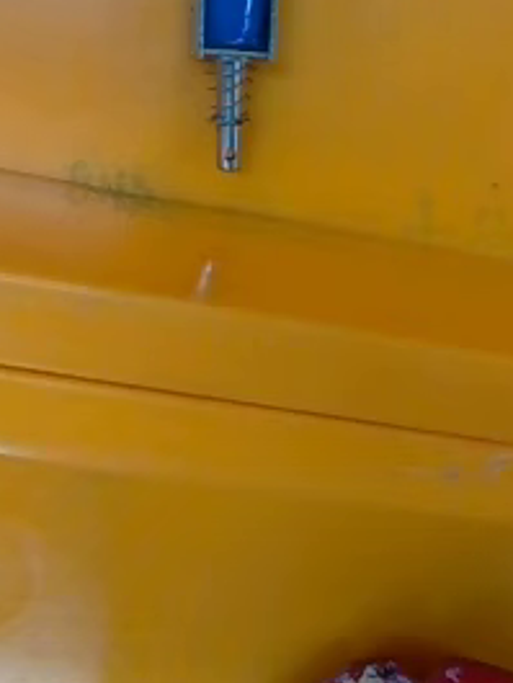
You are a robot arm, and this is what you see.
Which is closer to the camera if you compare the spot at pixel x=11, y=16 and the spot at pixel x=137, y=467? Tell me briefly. The nearer one is the spot at pixel x=137, y=467.
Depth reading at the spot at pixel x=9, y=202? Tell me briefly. Around 204 millimeters.
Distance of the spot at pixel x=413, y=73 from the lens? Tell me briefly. The depth is 214 millimeters.
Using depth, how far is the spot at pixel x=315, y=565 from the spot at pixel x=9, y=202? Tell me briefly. My estimate is 112 millimeters.
